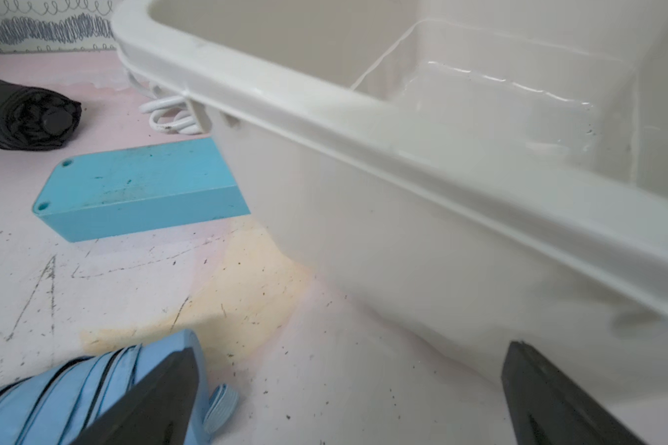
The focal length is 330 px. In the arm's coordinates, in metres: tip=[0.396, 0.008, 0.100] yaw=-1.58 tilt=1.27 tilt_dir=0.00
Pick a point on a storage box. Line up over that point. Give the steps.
Storage box: at (390, 132)
Going straight down, the gripper lands at: (353, 432)
Offset right in the image ~ 0.010 m
Offset up in the image ~ 0.019 m
Image right, in the arm's axes = (cos(yaw), sin(yaw)) = (cos(-1.58), sin(-1.58)) = (-0.009, -1.000)
Image up, in the arm's axes = (-sin(yaw), cos(yaw)) = (1.000, -0.009)
Move = offset right * image right + offset up * image up = 0.010 * (-0.009, -1.000) + 0.019 * (1.000, -0.009) = (0.019, -0.010) m
New position = tip + move = (0.396, 0.008) + (0.019, -0.010) = (0.415, -0.002) m
Distance to move = sqrt(0.019**2 + (-0.010)**2) = 0.021 m
Lined up to begin with (within 0.02 m)? 0.021 >= 0.02, so no
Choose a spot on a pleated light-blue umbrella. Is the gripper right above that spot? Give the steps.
Pleated light-blue umbrella: at (30, 410)
Going straight down, the gripper lands at: (353, 432)
Offset right in the image ~ -0.128 m
Offset up in the image ~ 0.000 m
Image right, in the arm's axes = (cos(yaw), sin(yaw)) = (cos(-1.58), sin(-1.58)) = (-0.009, -1.000)
Image up, in the arm's axes = (-sin(yaw), cos(yaw)) = (1.000, -0.009)
Move = offset right * image right + offset up * image up = -0.128 * (-0.009, -1.000) + 0.000 * (1.000, -0.009) = (0.001, 0.128) m
New position = tip + move = (0.396, 0.008) + (0.001, 0.128) = (0.397, 0.136) m
Distance to move = sqrt(0.001**2 + 0.128**2) = 0.128 m
Lined up (within 0.02 m)? 0.128 >= 0.02, so no
